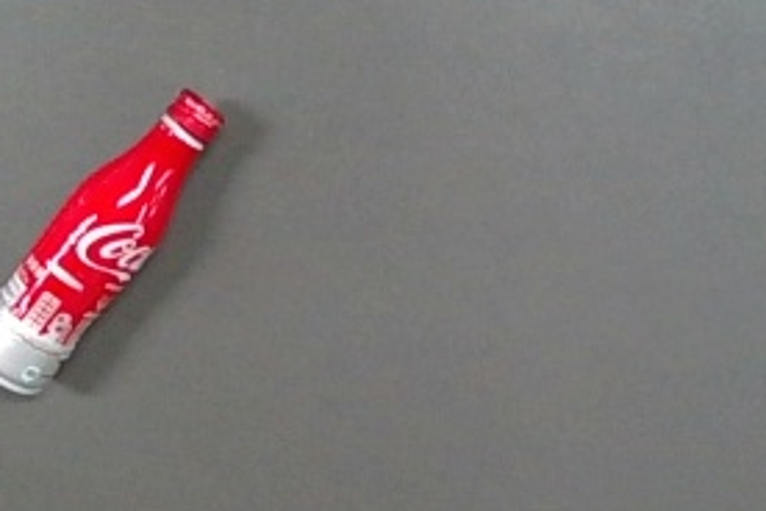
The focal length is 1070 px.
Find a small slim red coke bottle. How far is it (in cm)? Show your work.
Pixel: (106, 231)
Endpoints: (59, 209), (135, 270)
Apparent size = sqrt((135 - 59)^2 + (270 - 209)^2) = 97 px
True size: about 5.0 cm
Distance = focal length * true size / apparent size = 1070 * 5.0 / 97 = 55.2 cm
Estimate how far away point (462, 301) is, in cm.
60.8
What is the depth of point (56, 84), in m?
0.596
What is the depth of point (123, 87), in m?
0.595
